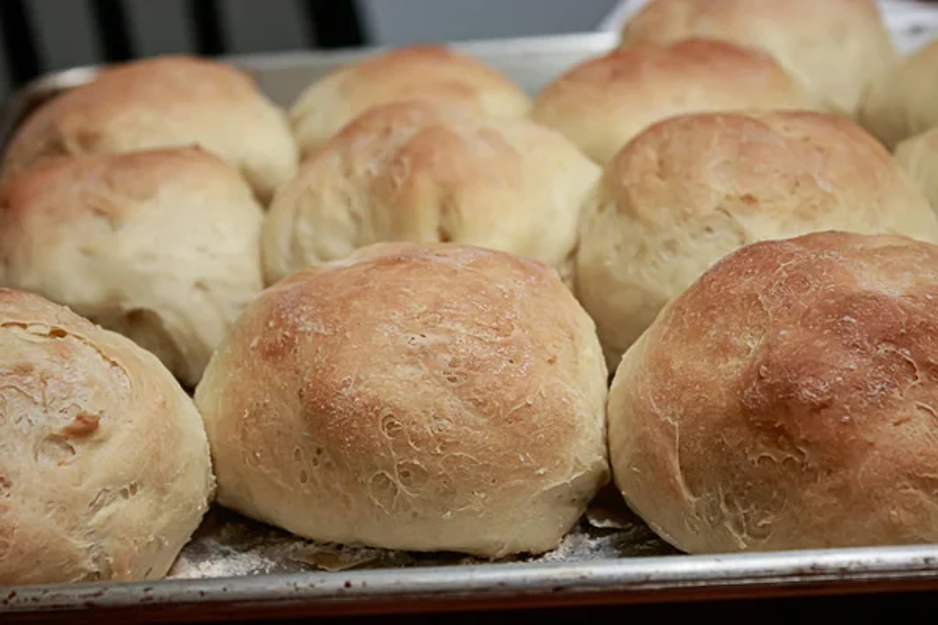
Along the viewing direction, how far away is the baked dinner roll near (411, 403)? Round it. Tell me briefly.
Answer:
Somewhere near 13 inches.
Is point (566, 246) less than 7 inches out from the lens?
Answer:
no
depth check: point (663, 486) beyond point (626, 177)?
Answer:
no
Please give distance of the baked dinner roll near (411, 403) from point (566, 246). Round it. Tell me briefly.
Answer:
roughly 3 inches
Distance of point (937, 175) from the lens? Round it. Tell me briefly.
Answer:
Looks like 15 inches.
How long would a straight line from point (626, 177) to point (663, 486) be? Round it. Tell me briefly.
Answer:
4 inches
